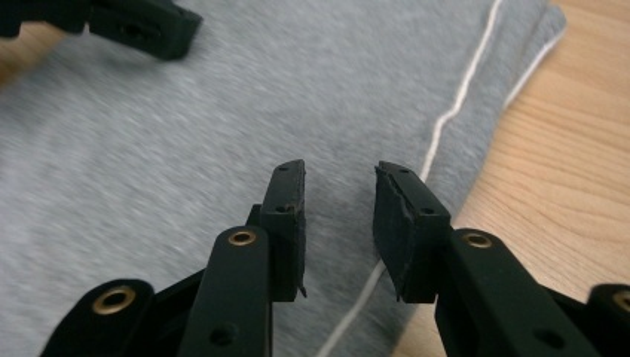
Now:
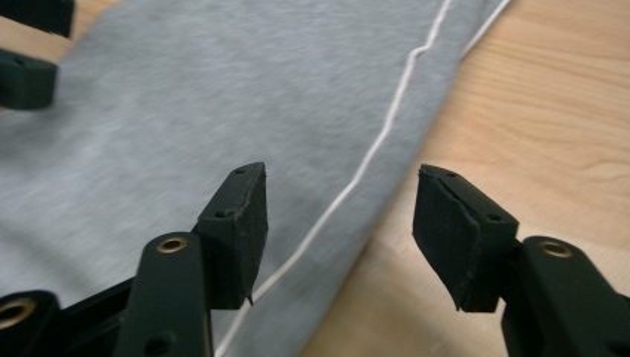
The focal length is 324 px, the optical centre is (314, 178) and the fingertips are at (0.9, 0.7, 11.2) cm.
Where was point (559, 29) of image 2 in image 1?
[603, 89]
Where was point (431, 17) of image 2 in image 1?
[460, 70]
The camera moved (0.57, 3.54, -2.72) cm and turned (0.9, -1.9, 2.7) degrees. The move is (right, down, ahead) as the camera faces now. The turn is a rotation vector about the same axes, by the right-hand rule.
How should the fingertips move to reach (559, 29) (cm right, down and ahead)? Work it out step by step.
Same point in image 1: (603, 89)
Lens distortion: small
Corrected for the turn = (603, 89) rotated by (-0.9, 1.9, -2.7) degrees = (617, 78)
Parallax in x = 617 - 559 = 58 px
Pixels from centre = 617 - 314 = 303 px
Depth = (focal length * move right - pixels from centre * move ahead) / parallax = (324 * 0.57 - 303 * (-2.72)) / 58 = (184.68 - (-824.16)) / 58 = 1008.84 / 58 = 17.4 cm
Right of the camera ~ 13.3 cm
Down from the camera ~ -8.1 cm
From the fingertips = (right, down, depth) - fingertips = (13.3, -8.1, 17.4) - (0.9, 0.7, 11.2) = (12.4, -8.8, 6.2) cm
Would the fingertips close on that exact spot? no
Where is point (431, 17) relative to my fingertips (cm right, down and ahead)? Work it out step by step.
Same point in image 1: (460, 70)
Lens distortion: small
Corrected for the turn = (460, 70) rotated by (-0.9, 1.9, -2.7) degrees = (467, 67)
Parallax in y = 67 - 17 = 50 px
Pixels from centre = 67 - 178 = -111 px
Depth = (focal length * move down - pixels from centre * move ahead) / parallax = (324 * 3.54 - (-111) * (-2.72)) / 50 = (1146.96 - 301.92) / 50 = 845.04 / 50 = 16.9 cm
Right of the camera = (x - centre x) * depth / focal length = (431 - 314) * 16.9 / 324 = 6.1 cm
Down from the camera = (y - centre y) * depth / focal length = (17 - 178) * 16.9 / 324 = -8.4 cm
From the fingertips = (right, down, depth) - fingertips = (6.1, -8.4, 16.9) - (0.9, 0.7, 11.2) = (5.2, -9.1, 5.7) cm
Would the fingertips close on that exact spot? no
